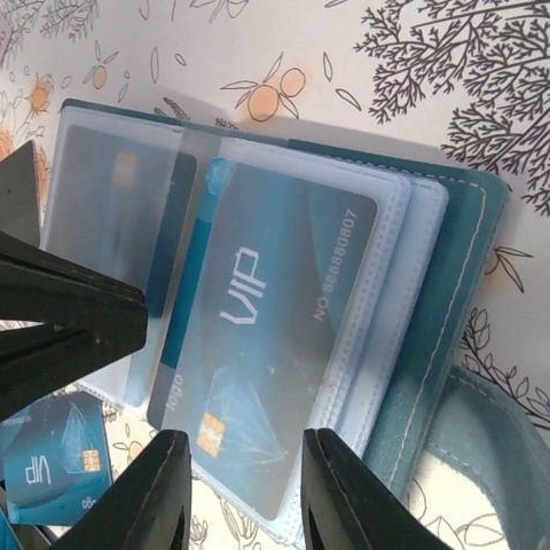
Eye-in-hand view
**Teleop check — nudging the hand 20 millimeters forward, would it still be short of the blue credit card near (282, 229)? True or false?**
True.

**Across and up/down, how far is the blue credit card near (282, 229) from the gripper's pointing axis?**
Right by 7 millimeters; up by 29 millimeters.

